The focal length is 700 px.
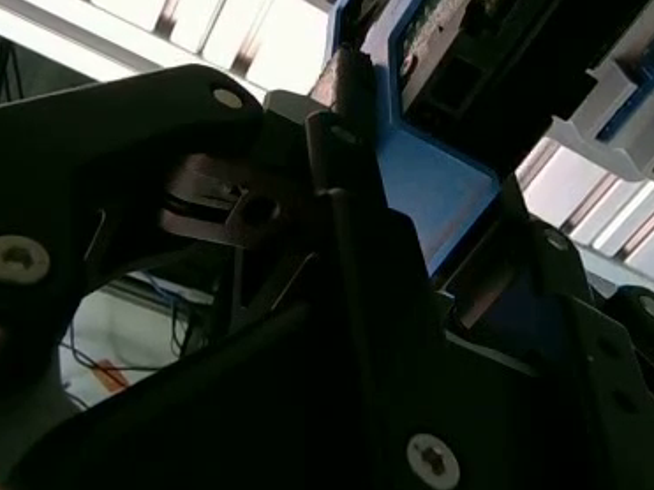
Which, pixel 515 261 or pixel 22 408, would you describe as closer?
pixel 22 408

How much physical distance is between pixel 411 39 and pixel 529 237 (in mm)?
51

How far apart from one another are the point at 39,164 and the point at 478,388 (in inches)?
2.28

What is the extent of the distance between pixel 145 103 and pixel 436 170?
0.054m

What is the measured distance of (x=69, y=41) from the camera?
0.333 meters

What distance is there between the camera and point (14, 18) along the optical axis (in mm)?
327

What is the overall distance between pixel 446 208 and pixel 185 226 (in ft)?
0.166

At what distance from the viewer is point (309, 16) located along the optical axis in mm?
319

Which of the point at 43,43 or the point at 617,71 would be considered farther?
the point at 43,43

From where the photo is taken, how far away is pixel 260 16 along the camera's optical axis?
1.053 feet

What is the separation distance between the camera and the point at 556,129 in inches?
13.36

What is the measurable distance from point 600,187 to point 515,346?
0.290 m

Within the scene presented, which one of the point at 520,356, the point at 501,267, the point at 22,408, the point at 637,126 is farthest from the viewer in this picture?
the point at 637,126

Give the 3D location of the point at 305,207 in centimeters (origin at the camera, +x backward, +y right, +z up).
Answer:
(-10.4, -0.3, 0.6)

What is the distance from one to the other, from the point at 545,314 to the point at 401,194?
1.58 inches

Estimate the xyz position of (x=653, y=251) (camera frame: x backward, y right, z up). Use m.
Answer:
(-0.391, 0.186, -0.004)

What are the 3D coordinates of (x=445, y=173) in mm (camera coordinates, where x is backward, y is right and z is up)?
(-127, 22, 13)

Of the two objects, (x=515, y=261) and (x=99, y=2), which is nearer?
(x=515, y=261)

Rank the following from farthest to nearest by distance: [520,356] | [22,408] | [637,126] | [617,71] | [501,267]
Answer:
1. [637,126]
2. [617,71]
3. [501,267]
4. [520,356]
5. [22,408]

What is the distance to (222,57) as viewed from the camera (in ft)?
1.099

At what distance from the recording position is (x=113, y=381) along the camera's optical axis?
1.516 meters

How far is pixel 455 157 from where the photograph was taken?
0.409 ft

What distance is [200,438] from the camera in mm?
66
